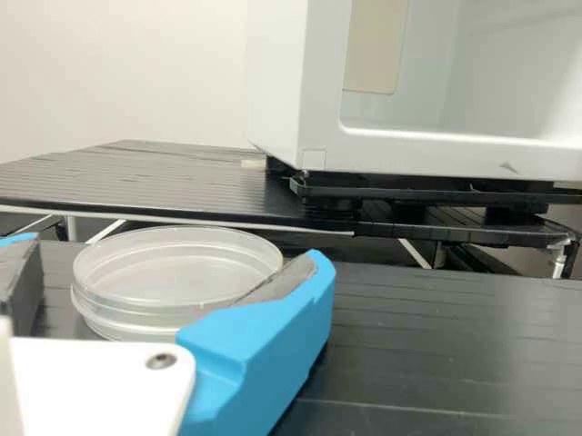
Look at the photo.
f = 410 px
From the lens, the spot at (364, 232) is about three hundred twenty-six millimetres away.
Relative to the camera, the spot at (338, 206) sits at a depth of three hundred thirty-three millimetres.
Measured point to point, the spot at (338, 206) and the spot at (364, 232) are twenty-nine millimetres apart.
